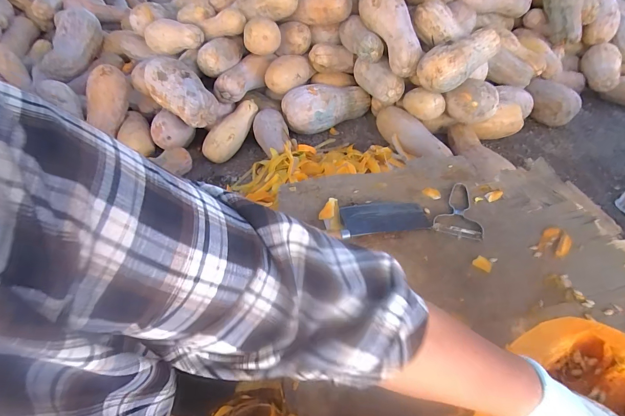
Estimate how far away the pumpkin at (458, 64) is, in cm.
120.4
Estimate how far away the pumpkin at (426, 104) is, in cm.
125.6
